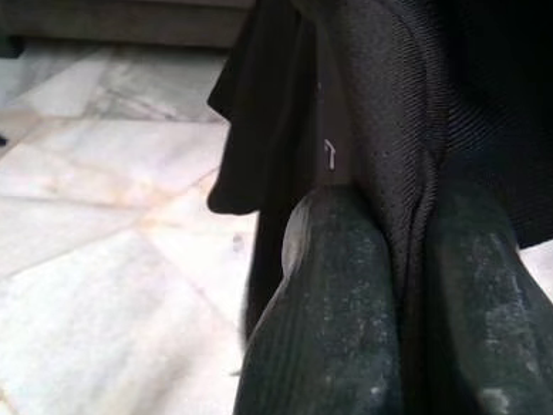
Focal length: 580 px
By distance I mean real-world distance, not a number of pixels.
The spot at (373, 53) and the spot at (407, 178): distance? about 0.8 inches
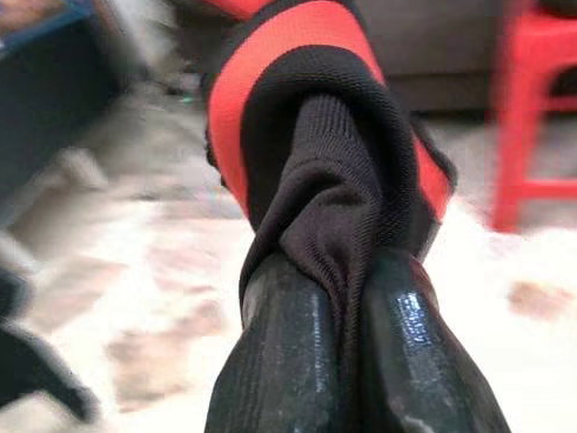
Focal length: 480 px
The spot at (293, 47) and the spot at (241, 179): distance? about 1.5 inches
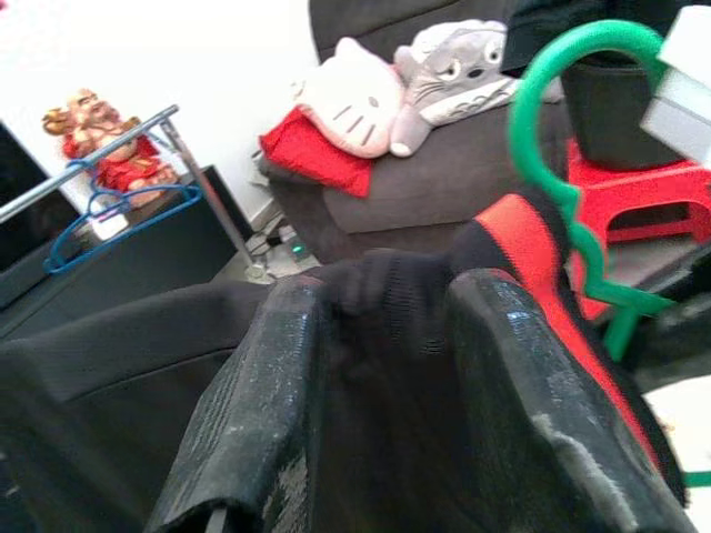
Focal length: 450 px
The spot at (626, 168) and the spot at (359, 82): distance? about 26.0 inches
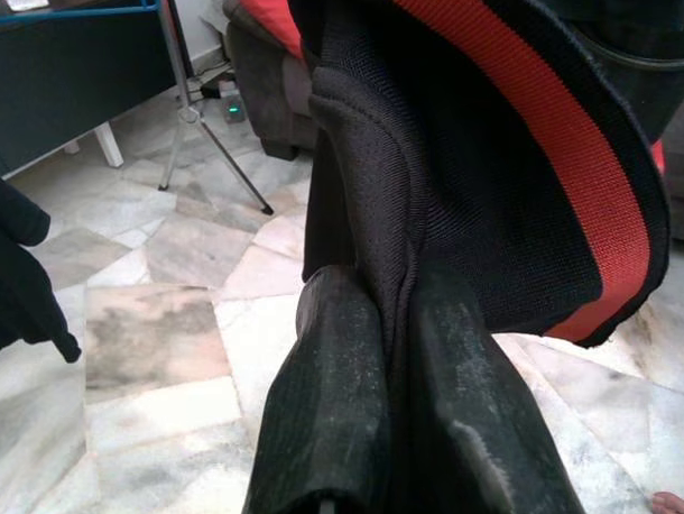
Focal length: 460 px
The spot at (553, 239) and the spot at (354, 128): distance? about 1.9 inches
